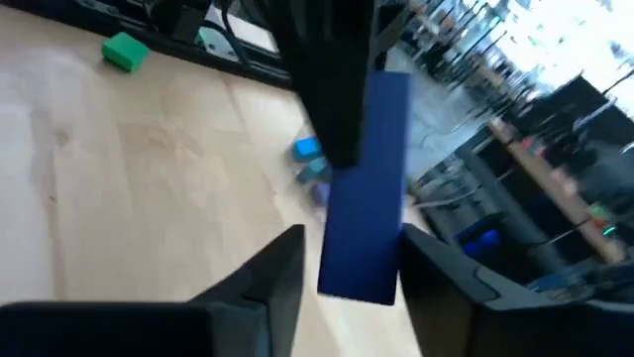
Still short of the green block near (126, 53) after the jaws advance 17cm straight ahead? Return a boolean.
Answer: true
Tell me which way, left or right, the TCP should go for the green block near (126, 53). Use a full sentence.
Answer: Aligning the TCP with the green block near (126, 53) requires a shift to the left.
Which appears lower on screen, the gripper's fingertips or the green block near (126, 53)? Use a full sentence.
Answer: In the photo, the gripper's fingertips appear lower than the green block near (126, 53).
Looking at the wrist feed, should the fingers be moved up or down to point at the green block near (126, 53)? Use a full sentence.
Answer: To line up on the green block near (126, 53), the camera view shows the gripper should go up.
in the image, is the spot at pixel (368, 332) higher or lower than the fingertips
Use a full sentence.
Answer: In the image, the spot at pixel (368, 332) appears lower than the fingertips.
